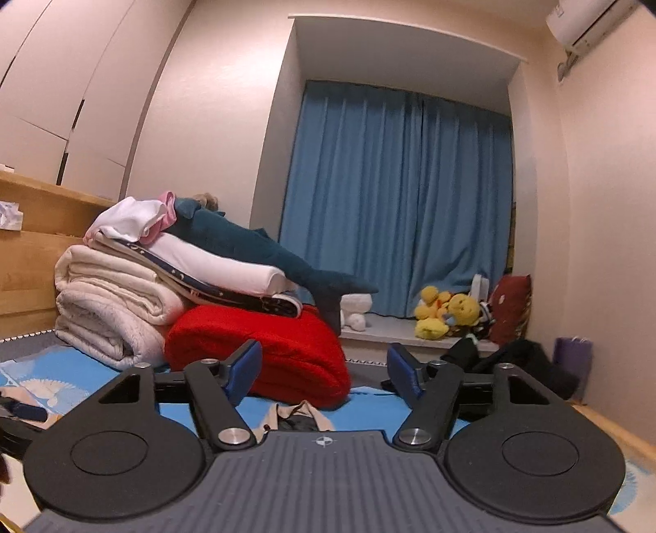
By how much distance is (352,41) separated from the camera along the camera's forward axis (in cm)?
152.7

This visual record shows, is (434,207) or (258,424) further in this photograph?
(434,207)

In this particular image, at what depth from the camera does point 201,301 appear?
38.48 inches

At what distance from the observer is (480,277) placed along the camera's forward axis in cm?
177.0

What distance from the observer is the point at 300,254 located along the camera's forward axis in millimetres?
2075

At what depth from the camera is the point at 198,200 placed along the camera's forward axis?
1222mm

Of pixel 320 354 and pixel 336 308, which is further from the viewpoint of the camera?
pixel 336 308

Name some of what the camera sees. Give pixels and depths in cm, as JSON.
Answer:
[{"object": "plush shark", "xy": [262, 249], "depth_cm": 109.4}, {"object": "blue curtain", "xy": [402, 197], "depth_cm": 206.0}]

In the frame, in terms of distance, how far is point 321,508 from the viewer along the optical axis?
39mm

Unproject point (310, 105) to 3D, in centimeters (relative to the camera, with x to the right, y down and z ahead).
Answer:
(-13.3, -127.0, 206.0)

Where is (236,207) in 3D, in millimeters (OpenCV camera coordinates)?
(-444, -326, 1420)

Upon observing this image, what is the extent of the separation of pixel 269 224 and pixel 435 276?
3.902 ft

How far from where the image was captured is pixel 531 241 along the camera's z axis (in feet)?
4.504

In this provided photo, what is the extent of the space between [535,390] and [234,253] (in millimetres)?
1091

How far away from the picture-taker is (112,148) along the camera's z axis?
1.260 m

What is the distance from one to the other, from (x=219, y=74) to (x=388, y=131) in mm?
1258

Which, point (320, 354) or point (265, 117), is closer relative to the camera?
point (320, 354)

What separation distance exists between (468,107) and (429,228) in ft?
3.654
